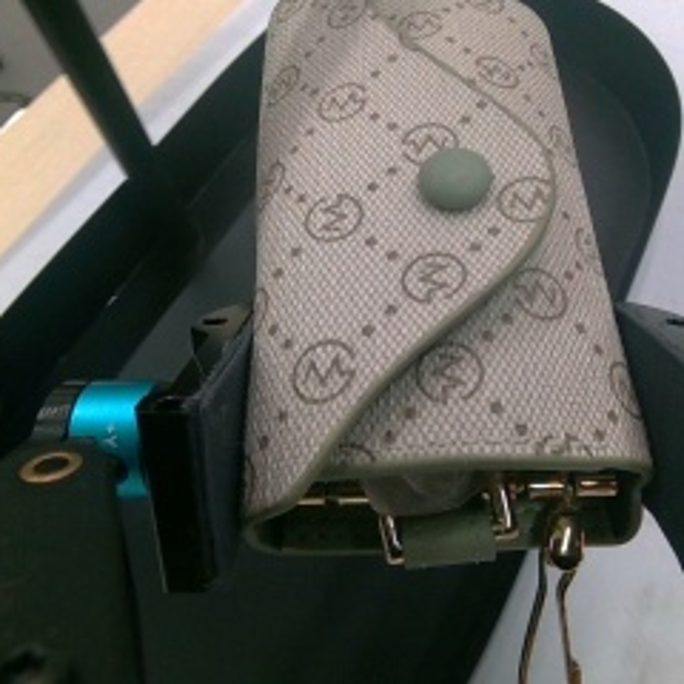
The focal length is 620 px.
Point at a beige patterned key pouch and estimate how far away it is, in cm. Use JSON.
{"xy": [446, 426], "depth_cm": 7.3}
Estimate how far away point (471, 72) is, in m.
0.096
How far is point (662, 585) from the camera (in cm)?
15.7
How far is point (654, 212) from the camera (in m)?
0.203
